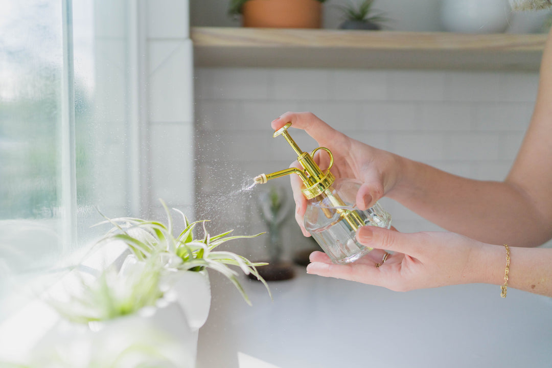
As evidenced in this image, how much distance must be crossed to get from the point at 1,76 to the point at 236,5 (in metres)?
0.54

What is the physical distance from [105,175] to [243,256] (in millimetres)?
312

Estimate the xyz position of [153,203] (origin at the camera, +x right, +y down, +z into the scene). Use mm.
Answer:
(-202, 31, 652)

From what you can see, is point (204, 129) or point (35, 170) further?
point (204, 129)

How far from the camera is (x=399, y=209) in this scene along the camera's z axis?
0.87 metres

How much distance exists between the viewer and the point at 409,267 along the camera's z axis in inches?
16.4

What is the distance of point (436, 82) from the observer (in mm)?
893

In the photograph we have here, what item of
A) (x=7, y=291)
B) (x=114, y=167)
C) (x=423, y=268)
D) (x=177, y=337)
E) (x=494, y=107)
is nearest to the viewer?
(x=177, y=337)

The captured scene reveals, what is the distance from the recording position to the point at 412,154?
35.2 inches

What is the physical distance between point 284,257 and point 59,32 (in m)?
0.55

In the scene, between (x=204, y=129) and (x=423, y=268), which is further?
(x=204, y=129)

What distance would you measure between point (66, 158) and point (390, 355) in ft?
1.43

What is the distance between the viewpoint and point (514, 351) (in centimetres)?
51

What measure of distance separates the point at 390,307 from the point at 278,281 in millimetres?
201

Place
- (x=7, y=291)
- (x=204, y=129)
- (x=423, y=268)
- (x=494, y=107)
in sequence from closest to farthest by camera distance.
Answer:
(x=7, y=291) → (x=423, y=268) → (x=204, y=129) → (x=494, y=107)

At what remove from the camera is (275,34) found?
0.67 meters

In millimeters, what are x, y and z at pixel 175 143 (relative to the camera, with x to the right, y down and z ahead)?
(-169, -67, 663)

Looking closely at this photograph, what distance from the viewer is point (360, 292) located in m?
0.74

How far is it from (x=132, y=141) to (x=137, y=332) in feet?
1.56

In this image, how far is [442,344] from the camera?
0.53 meters

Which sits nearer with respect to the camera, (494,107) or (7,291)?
(7,291)

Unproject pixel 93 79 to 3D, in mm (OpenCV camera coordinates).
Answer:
(-219, -125, 477)

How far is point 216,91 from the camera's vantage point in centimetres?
78
